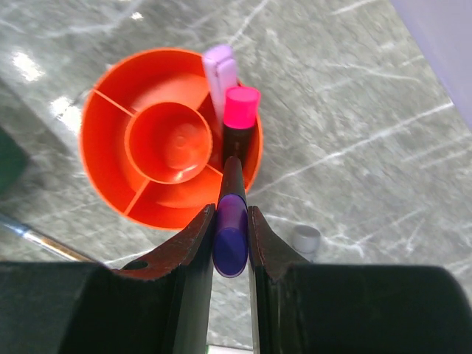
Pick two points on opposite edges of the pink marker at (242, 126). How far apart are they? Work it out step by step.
True size ≈ 2.4 cm
Edges: (223, 125), (254, 127)
Size in the image = √((254 - 223)² + (127 - 125)²) = 31 px
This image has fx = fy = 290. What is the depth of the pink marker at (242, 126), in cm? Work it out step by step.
Depth = focal length · true size / size in the image = 290 · 2.4 / 31 = 22.5 cm
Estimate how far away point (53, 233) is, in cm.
34.0
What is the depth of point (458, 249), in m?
0.378
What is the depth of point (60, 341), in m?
0.029
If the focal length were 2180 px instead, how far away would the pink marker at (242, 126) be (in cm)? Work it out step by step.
Depth = focal length · true size / size in the image = 2180 · 2.4 / 31 = 168.8 cm
